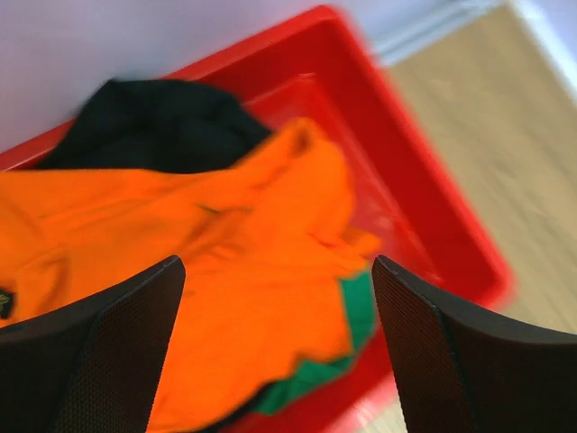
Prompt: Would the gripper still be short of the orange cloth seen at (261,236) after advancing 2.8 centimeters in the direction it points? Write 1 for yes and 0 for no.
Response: 1

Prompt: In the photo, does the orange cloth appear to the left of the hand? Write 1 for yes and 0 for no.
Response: 1

